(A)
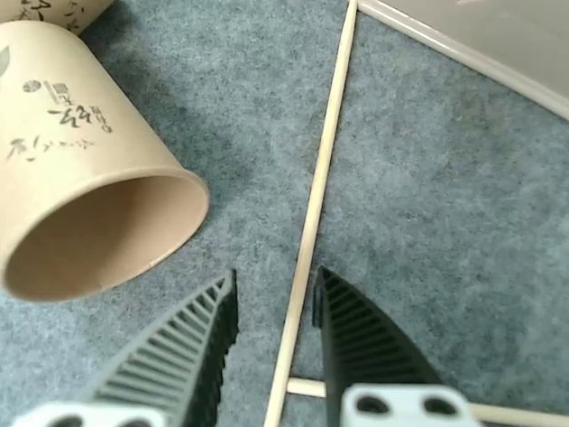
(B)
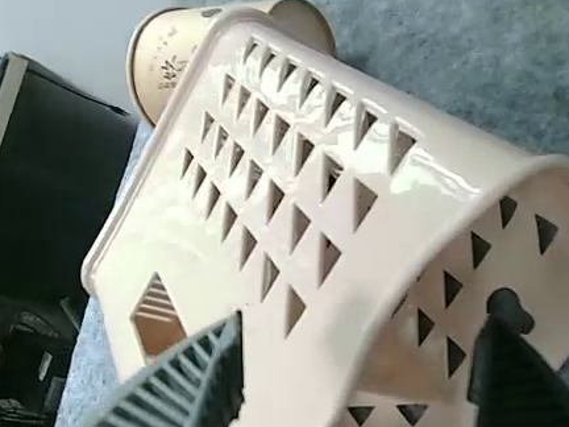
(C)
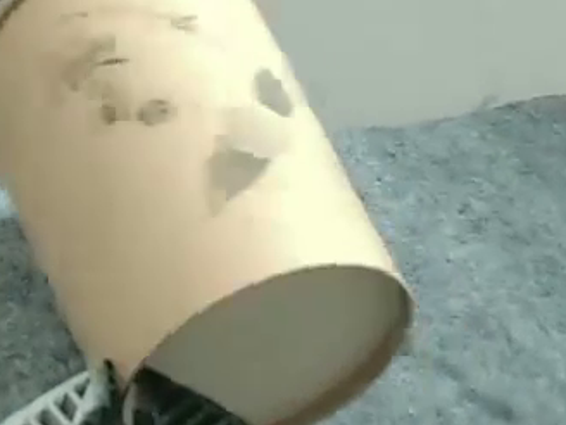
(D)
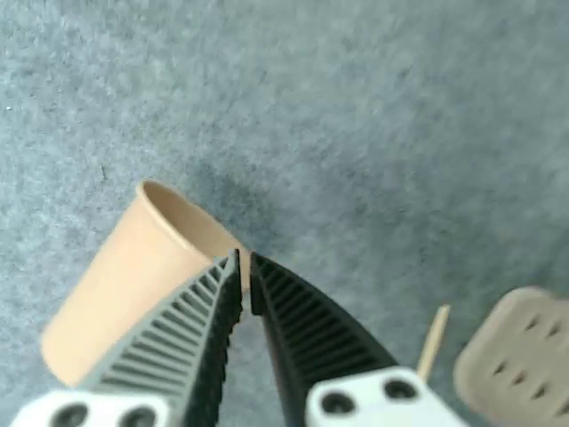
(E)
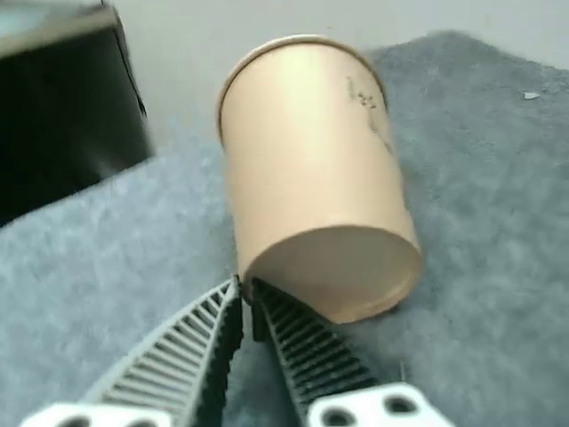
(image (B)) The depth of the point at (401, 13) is 24.0 cm.
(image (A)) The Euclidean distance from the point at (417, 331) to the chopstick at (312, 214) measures 5.6 cm.
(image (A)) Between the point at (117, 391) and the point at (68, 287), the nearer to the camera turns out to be the point at (117, 391).
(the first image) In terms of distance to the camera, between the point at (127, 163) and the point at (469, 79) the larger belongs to the point at (469, 79).
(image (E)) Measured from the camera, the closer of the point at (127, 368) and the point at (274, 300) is the point at (127, 368).
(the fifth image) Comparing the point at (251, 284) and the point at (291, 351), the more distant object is the point at (251, 284).
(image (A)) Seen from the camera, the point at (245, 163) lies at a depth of 15.7 cm.
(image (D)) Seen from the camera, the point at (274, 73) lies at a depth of 24.0 cm.
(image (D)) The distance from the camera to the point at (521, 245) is 23.6 cm.
